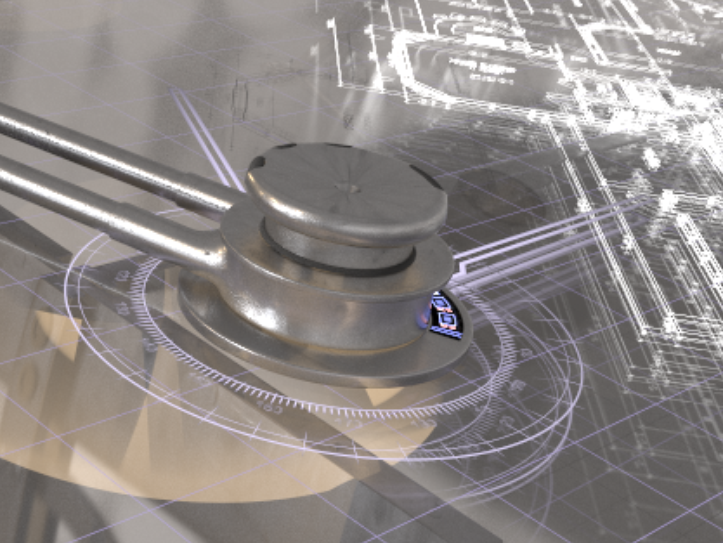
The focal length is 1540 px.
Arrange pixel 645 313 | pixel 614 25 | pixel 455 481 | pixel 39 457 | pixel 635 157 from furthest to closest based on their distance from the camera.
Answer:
pixel 614 25 > pixel 635 157 > pixel 645 313 > pixel 455 481 > pixel 39 457

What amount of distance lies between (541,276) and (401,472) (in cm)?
23

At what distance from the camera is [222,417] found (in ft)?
2.06

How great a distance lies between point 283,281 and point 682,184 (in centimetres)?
40

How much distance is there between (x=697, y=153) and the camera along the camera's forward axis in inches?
41.4

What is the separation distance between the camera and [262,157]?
0.73m

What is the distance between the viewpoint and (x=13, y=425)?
592mm

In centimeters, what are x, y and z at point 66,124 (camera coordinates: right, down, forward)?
(-17, -9, 89)

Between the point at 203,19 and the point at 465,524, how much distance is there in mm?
627

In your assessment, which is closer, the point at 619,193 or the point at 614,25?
the point at 619,193

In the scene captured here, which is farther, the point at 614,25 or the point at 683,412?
the point at 614,25

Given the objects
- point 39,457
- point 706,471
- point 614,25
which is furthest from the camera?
point 614,25

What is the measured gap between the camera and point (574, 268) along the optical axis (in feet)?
2.75

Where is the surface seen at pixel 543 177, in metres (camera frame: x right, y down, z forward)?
(0.11, -0.06, 0.96)

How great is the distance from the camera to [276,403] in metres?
0.65

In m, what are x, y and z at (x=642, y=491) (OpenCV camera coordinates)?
(0.11, 0.09, 0.64)

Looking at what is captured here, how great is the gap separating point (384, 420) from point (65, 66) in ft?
1.42

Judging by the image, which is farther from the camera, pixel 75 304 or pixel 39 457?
pixel 75 304

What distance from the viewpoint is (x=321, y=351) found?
68 centimetres

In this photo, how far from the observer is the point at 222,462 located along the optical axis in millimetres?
598

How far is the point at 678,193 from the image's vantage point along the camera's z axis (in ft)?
3.20

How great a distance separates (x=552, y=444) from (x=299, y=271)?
130mm

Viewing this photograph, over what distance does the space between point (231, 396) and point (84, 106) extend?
0.34 metres
